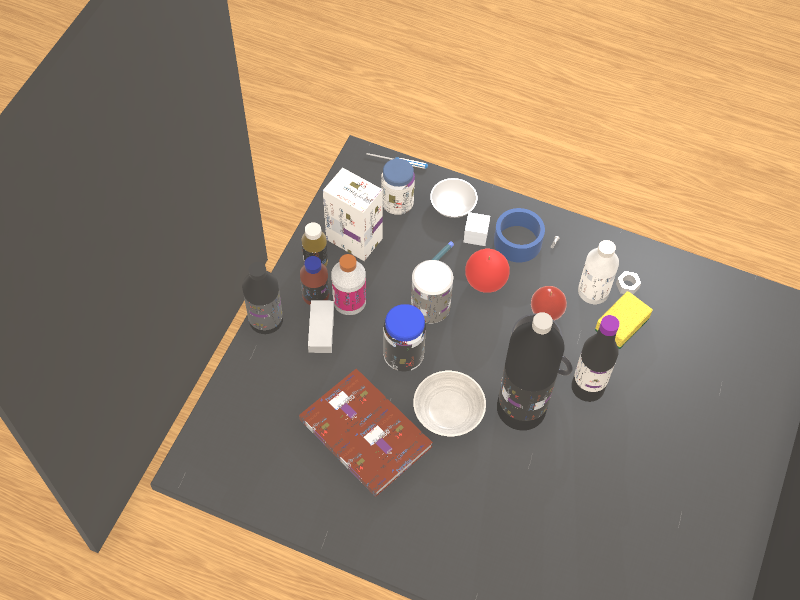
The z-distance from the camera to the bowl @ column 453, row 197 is 2.2 m.
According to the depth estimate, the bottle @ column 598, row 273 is 2.0 m from the camera.
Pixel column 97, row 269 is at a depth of 2.0 m.
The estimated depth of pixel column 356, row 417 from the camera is 2.0 m.
